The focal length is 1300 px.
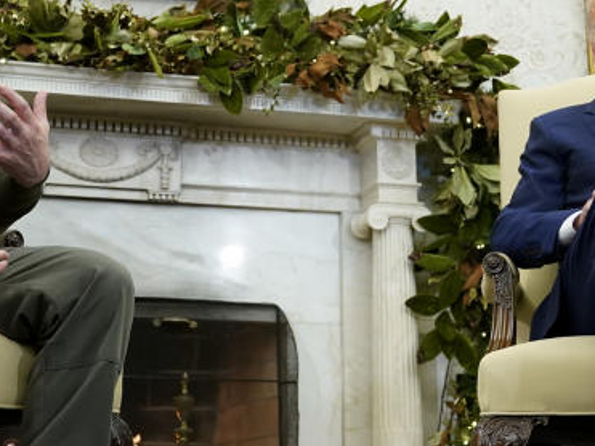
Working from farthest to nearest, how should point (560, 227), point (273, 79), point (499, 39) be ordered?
1. point (499, 39)
2. point (273, 79)
3. point (560, 227)

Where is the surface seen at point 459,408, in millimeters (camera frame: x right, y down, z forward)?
(497, 570, 4016)

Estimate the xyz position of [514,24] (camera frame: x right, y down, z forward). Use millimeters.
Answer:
(775, -709, 4728)

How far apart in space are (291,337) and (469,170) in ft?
2.52

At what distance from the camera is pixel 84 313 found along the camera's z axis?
2011mm

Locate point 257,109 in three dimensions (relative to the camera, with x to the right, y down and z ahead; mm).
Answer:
(-125, -349, 4044)

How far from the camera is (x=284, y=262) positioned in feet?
13.8

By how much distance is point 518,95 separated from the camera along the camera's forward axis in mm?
3158

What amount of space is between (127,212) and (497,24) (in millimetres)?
1560

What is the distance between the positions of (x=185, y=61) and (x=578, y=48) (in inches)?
62.0

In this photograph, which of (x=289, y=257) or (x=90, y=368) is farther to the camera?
(x=289, y=257)

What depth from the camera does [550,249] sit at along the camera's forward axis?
2.49m

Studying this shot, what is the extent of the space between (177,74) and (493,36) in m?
1.36

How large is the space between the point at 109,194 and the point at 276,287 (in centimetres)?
61

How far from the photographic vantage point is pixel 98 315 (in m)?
2.02

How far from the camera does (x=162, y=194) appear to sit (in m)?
4.10

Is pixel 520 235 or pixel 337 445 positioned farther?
pixel 337 445

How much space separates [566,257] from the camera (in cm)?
245

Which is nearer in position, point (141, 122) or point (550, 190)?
point (550, 190)

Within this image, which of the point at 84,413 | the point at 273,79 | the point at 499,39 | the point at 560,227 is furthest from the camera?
the point at 499,39

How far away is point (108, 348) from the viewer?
2015 millimetres

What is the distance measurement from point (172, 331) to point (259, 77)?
33.0 inches

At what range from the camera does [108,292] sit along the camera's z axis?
6.66 feet
